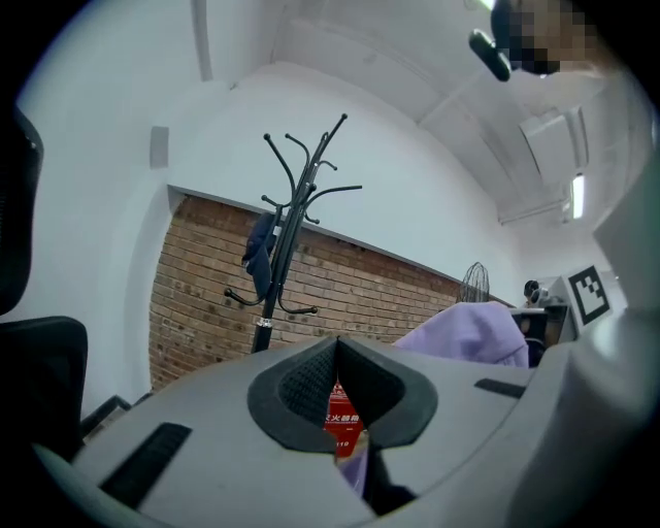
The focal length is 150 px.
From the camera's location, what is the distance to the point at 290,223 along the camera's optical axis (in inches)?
18.40

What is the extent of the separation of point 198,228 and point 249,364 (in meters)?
1.006

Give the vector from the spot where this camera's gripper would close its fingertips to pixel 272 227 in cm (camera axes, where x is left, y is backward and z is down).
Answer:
(19.0, -34.2, -16.0)

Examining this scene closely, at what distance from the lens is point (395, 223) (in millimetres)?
981

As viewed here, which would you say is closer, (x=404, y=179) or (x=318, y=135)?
(x=318, y=135)

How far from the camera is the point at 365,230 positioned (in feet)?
2.946

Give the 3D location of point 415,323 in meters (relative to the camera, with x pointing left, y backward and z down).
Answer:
(-0.665, -1.120, 0.493)

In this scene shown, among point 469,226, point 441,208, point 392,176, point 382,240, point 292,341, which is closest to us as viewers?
point 292,341

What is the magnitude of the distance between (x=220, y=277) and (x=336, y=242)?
71.2 cm

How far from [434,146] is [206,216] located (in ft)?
7.359

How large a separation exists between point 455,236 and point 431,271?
48.6cm

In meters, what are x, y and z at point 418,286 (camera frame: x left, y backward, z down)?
(-0.698, -1.166, 0.196)

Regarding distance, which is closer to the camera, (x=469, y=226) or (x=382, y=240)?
(x=382, y=240)

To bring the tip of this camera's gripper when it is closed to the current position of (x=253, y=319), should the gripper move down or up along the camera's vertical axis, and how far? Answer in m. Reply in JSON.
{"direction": "down", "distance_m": 0.261}

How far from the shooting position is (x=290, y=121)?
80.7 cm

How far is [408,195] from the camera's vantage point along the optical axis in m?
1.059

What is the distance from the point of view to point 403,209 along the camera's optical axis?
3.351ft

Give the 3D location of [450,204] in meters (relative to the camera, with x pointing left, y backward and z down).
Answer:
(-1.151, -1.259, -0.562)

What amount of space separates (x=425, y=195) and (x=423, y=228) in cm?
31.9

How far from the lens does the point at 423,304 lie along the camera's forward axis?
1.167m

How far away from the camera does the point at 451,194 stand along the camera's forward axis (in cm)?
129.5

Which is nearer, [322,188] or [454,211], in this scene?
[322,188]

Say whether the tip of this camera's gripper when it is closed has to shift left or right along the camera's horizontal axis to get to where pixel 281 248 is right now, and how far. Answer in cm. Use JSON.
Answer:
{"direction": "left", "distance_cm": 16.1}

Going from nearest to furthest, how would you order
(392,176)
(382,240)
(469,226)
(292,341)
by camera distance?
(292,341) < (382,240) < (392,176) < (469,226)

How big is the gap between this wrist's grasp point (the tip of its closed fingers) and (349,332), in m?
0.923

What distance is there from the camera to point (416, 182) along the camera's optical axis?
1.111 metres

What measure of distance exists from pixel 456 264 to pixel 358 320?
1044 millimetres
